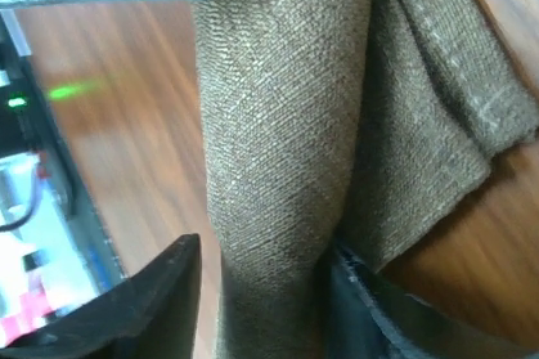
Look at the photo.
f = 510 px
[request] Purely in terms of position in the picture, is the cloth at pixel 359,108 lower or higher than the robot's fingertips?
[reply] Higher.
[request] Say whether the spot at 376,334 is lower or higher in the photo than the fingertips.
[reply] Lower.
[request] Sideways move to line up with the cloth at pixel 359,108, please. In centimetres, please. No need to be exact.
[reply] Right: 2 centimeters.
